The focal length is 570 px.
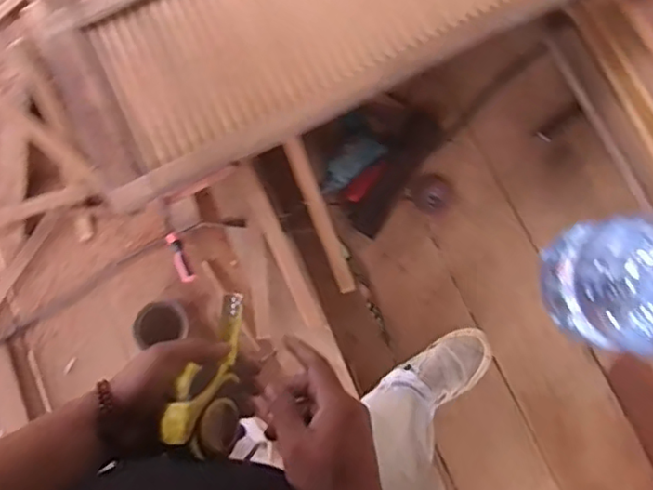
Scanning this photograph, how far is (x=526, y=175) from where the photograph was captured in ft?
4.416

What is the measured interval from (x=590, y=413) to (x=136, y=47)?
1.239m

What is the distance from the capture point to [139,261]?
1.323 m

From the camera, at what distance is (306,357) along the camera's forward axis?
50.7cm

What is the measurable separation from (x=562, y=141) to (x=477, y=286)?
37.6cm

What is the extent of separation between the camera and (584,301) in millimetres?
1121

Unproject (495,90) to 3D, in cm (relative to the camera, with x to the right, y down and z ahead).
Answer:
(40.2, -37.2, 134.7)

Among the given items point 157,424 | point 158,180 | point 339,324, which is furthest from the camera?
point 339,324

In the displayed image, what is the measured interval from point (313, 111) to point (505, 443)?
814mm

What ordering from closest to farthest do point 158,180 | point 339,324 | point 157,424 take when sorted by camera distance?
point 157,424 < point 158,180 < point 339,324

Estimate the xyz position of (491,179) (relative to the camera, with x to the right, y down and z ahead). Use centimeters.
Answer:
(36.8, -15.3, 129.7)

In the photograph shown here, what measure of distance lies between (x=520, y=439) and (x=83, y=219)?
3.501 ft

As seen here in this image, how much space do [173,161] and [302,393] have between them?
2.496ft

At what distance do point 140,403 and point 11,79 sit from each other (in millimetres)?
1105

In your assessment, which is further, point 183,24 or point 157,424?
point 183,24

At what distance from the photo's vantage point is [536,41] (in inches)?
53.08

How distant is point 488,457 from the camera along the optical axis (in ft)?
4.391

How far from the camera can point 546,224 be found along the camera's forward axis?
1322 millimetres

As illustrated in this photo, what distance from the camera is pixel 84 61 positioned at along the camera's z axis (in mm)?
1209

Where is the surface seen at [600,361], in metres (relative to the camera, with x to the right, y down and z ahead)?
(0.585, 0.235, 1.326)

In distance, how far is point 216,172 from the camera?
1220 millimetres
